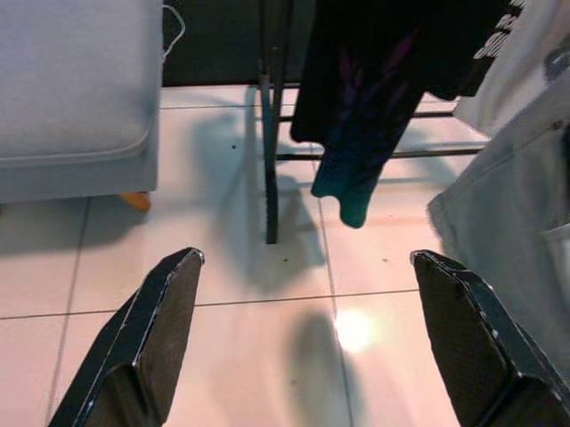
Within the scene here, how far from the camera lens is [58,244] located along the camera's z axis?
2.596 ft

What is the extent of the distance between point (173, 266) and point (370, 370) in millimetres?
726

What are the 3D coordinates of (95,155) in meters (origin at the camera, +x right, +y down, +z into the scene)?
(-0.319, -0.089, 0.591)

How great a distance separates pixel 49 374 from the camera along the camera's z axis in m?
0.665

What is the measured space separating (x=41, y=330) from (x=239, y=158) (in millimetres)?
564

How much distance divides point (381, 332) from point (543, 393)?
2.442 ft

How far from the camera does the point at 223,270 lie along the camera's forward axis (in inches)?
31.15

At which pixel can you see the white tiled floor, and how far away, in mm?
(268, 328), 742 mm

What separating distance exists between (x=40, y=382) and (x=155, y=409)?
775 millimetres

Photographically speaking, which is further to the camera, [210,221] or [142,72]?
[210,221]

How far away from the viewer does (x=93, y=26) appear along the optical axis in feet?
1.997

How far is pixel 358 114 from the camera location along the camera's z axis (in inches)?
19.84

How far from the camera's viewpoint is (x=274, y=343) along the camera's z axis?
2.391 ft

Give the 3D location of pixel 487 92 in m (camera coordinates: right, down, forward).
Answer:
(0.422, -0.248, 0.766)

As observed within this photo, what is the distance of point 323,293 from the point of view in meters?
0.786

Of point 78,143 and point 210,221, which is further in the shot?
point 210,221

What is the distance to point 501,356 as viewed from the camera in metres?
0.068
